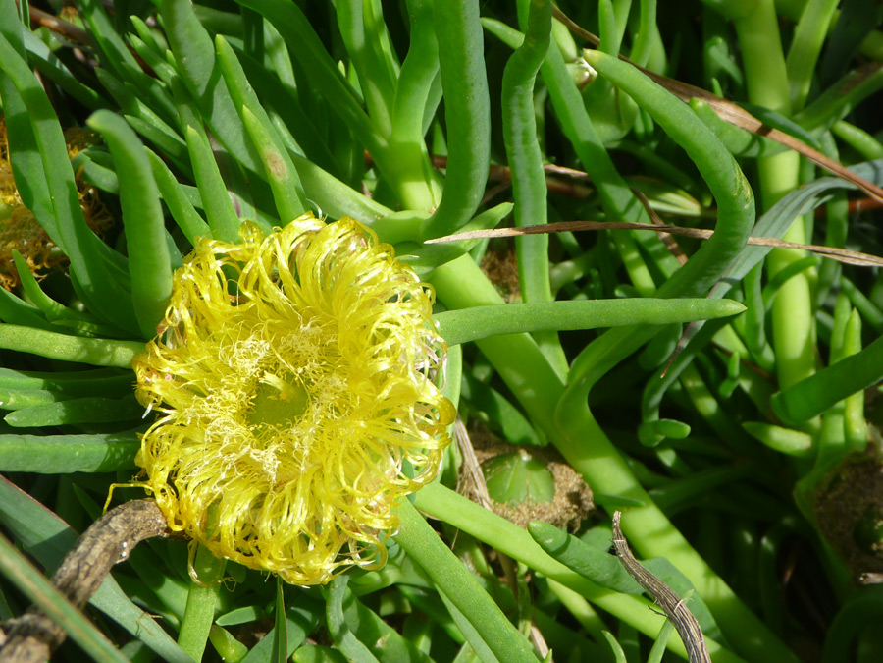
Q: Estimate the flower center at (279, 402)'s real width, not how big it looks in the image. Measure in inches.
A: About 0.4 in
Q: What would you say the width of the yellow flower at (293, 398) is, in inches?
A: About 2.1 in
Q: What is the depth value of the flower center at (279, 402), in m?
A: About 0.172 m
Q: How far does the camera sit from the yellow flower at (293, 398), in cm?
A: About 17.1 cm
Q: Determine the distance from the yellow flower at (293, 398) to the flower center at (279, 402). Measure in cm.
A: About 0.3 cm
